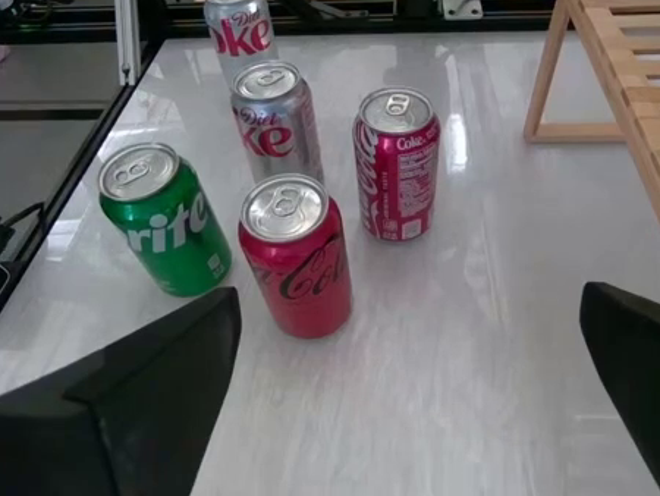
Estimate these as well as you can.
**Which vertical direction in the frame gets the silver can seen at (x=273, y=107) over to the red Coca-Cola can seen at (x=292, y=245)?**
Down.

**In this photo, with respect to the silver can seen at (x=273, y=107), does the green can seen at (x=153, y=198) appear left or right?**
Left.

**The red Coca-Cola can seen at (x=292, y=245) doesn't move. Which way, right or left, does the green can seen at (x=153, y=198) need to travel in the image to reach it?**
Right.

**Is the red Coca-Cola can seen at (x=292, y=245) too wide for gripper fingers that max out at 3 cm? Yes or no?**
Yes.

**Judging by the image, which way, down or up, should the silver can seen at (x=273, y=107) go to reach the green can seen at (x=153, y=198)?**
Down.

